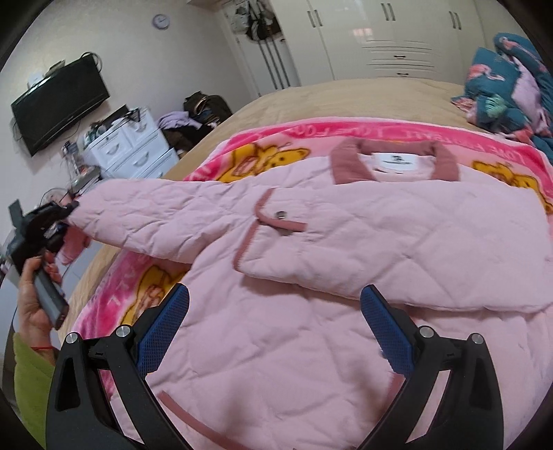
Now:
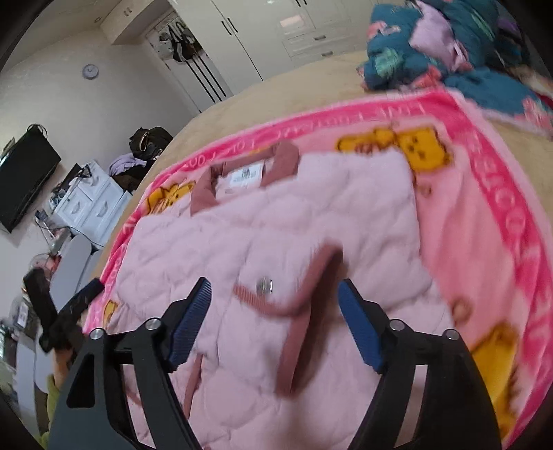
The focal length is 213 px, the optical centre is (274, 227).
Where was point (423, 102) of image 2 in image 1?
[522, 154]
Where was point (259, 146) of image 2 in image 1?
[389, 138]
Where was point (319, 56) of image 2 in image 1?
[396, 74]
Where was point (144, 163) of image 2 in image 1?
[199, 126]
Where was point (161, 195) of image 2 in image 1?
[253, 153]
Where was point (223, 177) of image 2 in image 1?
[366, 154]
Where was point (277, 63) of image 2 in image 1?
[352, 68]
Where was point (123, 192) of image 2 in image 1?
[169, 148]
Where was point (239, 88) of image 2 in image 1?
[311, 81]
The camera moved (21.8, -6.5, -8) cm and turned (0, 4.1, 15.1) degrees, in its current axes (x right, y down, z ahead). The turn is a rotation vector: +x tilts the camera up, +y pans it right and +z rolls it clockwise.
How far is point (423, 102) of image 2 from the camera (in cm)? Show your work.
Same point in image 1: (522, 154)
Lens distortion: too large to triangulate
Depth ≈ 35.2 cm
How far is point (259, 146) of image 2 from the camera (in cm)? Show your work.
Same point in image 1: (389, 138)
Lens distortion: too large to triangulate
Depth ≈ 51.2 cm
